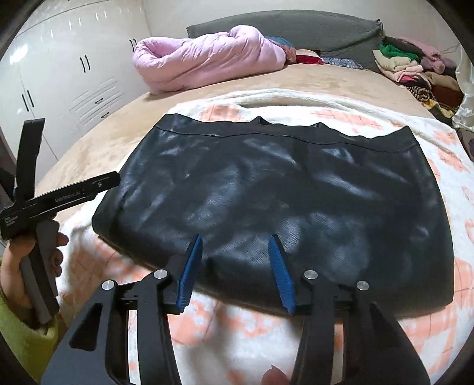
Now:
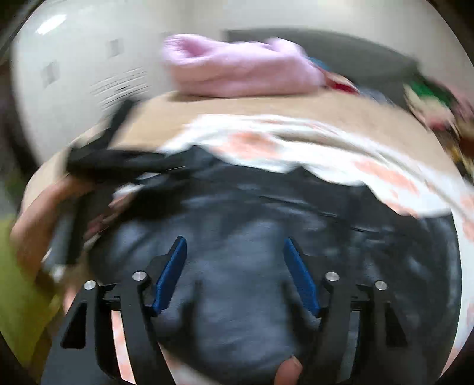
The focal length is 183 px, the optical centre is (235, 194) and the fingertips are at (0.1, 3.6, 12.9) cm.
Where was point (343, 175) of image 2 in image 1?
[302, 122]
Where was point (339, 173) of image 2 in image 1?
[297, 120]
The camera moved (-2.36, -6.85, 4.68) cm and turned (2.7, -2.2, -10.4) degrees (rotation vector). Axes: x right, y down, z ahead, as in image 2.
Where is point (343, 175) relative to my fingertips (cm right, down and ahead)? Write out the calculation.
Same point in image 1: (302, 122)
Lens distortion: too large to triangulate
Depth by eye ~ 28.6 cm
Right of the camera ~ 19.4 cm
Down from the camera ~ -3.5 cm
From the fingertips = (right, down, depth) - fingertips = (19.4, -3.5, 28.6) - (0.1, 3.6, 12.9) = (19.3, -7.1, 15.7) cm
Between the fingers? no
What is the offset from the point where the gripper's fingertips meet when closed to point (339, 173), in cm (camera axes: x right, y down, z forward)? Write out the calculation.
Same point in image 1: (297, 120)
Lens distortion: too large to triangulate
Depth by eye ~ 29.1 cm
Right of the camera ~ 18.9 cm
Down from the camera ~ -3.9 cm
From the fingertips = (right, down, depth) - fingertips = (18.9, -3.9, 29.1) - (0.1, 3.6, 12.9) = (18.8, -7.5, 16.2) cm
Between the fingers? no
